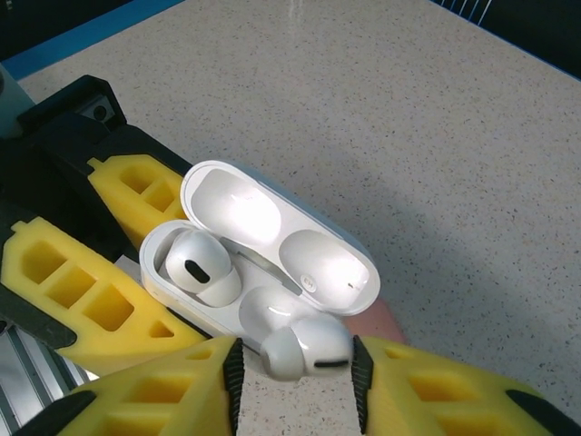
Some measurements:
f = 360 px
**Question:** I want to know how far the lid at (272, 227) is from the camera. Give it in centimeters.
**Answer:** 9.9 centimeters

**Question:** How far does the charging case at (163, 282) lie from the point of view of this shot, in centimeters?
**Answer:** 9.3 centimeters

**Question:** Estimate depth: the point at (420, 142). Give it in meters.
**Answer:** 0.449 meters

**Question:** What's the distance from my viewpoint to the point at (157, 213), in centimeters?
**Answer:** 11.1 centimeters

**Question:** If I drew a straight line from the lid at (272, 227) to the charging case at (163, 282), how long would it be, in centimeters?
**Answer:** 3.2 centimeters

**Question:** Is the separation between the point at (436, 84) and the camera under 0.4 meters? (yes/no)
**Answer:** no

